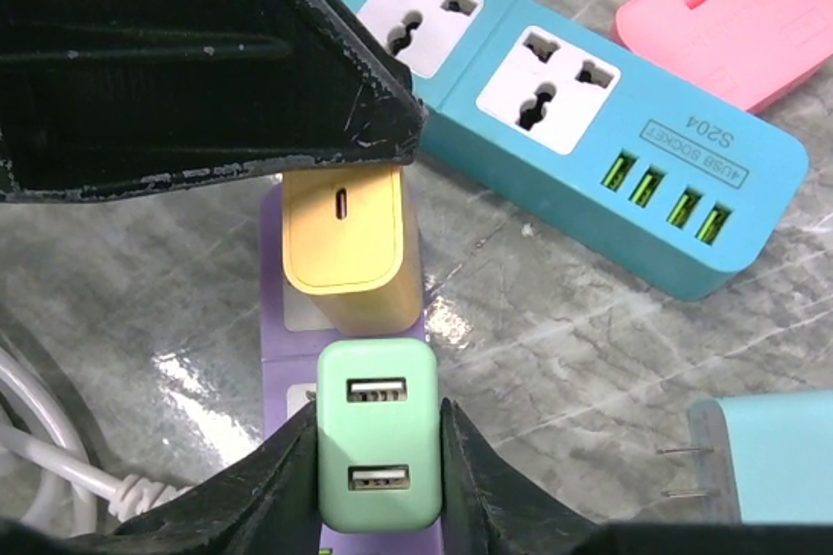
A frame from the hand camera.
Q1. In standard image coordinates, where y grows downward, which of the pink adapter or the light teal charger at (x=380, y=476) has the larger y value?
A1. the light teal charger

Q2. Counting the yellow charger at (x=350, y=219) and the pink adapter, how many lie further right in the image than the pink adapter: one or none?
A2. none

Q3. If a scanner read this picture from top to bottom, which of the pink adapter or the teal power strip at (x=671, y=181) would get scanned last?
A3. the teal power strip

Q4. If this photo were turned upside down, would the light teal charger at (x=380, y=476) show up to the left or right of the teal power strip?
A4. right

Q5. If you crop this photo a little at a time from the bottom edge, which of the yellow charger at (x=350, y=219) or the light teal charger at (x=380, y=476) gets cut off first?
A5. the light teal charger

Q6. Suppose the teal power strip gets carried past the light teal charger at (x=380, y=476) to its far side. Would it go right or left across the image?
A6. left

